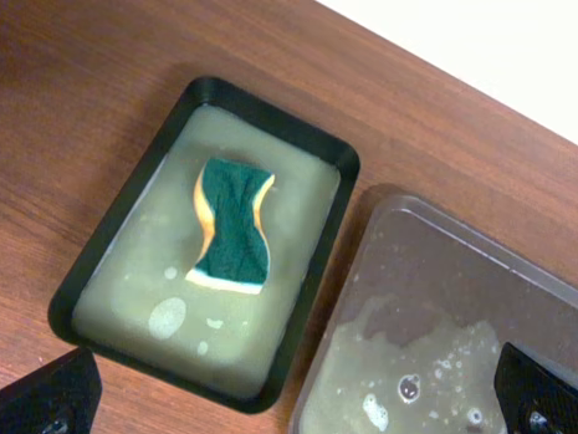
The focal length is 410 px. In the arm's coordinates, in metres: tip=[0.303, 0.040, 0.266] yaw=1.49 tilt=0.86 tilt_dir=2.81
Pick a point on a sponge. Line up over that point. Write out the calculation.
Sponge: at (231, 267)
Spot straight below the gripper: (206, 375)
Gap right in the picture ≈ 0.012 m
Gap up in the picture ≈ 0.087 m
Picture right, in the arm's axes = (cos(yaw), sin(yaw)) = (cos(1.49), sin(1.49)) = (0.081, 0.997)
Picture up, in the arm's axes = (-sin(yaw), cos(yaw)) = (-0.997, 0.081)
Move = gap right · picture right + gap up · picture up = 0.012 · (0.081, 0.997) + 0.087 · (-0.997, 0.081) = (-0.086, 0.019) m
Target = tip + move = (0.303, 0.040) + (-0.086, 0.019) = (0.217, 0.059) m
Distance to move = √((-0.086)² + 0.019²) = 0.088 m
Lined up before moving (within 0.02 m)? 0.088 ≥ 0.02, so no
